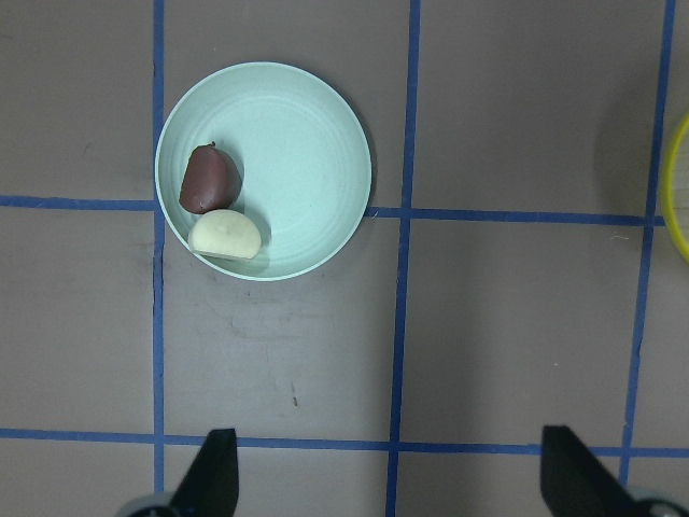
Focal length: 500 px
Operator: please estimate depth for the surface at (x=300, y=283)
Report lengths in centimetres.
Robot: Approximately 49.8 cm.
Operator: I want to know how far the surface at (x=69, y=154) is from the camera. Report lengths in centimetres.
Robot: Approximately 48.3 cm.
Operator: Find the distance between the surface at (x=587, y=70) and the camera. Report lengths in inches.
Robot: Approximately 18.9 in.
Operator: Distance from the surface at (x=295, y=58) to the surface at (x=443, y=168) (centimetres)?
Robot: Approximately 17.7 cm.
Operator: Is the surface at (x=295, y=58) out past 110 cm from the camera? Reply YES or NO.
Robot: NO.
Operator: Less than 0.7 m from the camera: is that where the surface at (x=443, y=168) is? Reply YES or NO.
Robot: YES.
